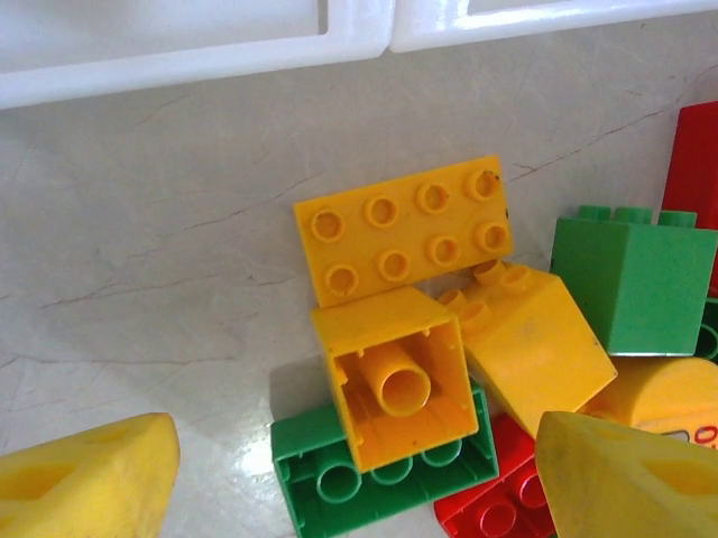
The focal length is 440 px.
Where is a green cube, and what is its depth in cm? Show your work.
Location: (634, 281)
Edges: (623, 355), (638, 207)
Size in pixels = √((638 - 623)² + (355 - 207)²) = 149 px
True size ≈ 4.3 cm
Distance = focal length · true size / size in pixels = 440 · 4.3 / 149 = 12.7 cm
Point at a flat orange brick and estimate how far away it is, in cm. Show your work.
Location: (404, 230)
Edges: (307, 257), (506, 208)
Size in pixels = √((506 - 307)² + (257 - 208)²) = 205 px
True size ≈ 6.3 cm
Distance = focal length · true size / size in pixels = 440 · 6.3 / 205 = 13.5 cm
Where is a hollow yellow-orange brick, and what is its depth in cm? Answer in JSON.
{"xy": [394, 374], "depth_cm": 10.7}
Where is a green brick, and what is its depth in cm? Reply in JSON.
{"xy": [325, 488], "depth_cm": 12.7}
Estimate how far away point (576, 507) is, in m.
0.078
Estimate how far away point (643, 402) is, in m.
0.132
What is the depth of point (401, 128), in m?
0.135
